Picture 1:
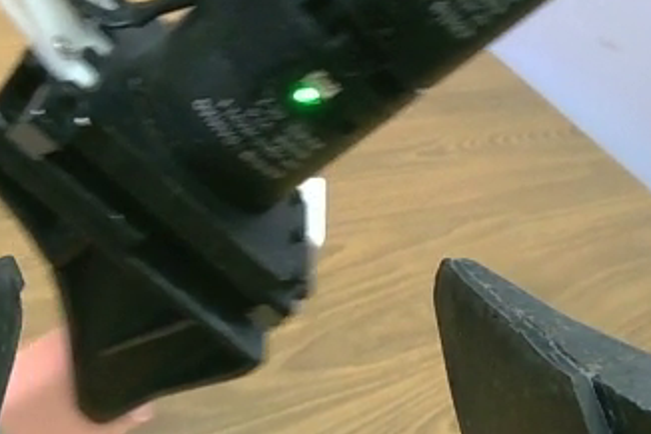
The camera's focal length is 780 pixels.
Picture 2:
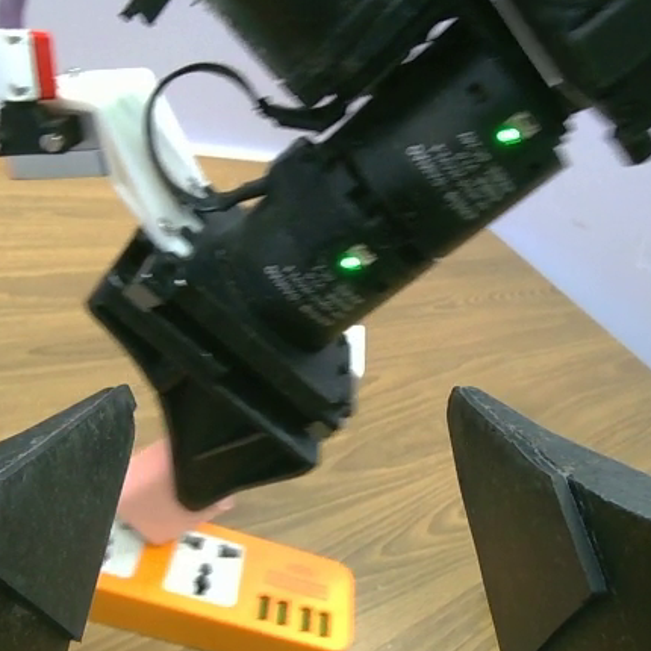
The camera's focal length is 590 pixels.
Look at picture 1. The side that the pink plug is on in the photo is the left.
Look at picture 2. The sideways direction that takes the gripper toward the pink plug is left.
